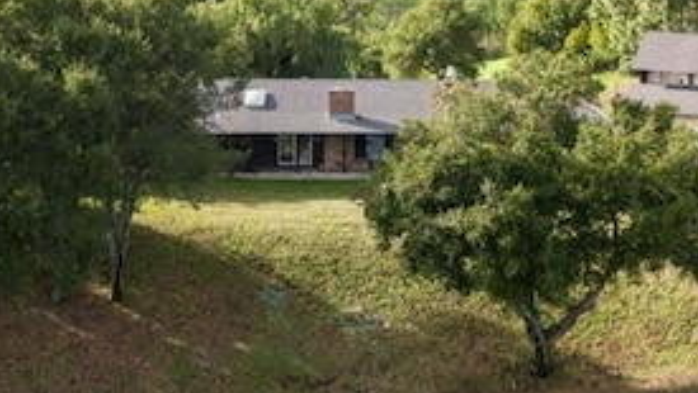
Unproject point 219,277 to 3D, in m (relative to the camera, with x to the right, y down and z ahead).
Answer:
(-4.11, 2.54, 30.66)

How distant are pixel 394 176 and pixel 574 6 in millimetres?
46553

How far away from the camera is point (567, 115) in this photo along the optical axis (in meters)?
24.6

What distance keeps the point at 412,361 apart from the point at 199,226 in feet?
32.0

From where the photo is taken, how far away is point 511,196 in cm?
2208

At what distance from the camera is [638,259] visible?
925 inches

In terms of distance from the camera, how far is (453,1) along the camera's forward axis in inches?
2214

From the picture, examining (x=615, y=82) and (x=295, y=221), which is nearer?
(x=295, y=221)

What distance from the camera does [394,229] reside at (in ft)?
77.6

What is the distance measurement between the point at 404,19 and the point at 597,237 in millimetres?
35074

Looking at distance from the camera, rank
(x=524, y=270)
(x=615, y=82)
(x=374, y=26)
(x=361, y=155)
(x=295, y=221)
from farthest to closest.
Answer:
1. (x=374, y=26)
2. (x=615, y=82)
3. (x=361, y=155)
4. (x=295, y=221)
5. (x=524, y=270)

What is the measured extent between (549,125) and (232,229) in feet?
43.4

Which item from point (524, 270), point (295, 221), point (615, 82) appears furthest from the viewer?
point (615, 82)

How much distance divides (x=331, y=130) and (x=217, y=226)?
30.5 ft

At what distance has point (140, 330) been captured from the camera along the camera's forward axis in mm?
28212

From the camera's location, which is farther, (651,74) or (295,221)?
(651,74)

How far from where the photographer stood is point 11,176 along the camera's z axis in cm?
2148

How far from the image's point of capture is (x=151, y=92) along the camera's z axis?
2493 cm

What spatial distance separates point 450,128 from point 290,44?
28.5m

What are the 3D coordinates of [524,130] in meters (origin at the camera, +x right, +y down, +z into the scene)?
(4.24, -1.62, 23.26)

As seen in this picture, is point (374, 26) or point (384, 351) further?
point (374, 26)

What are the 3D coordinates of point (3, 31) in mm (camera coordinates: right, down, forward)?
(-8642, -4132, 23639)

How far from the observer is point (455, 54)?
55616 mm
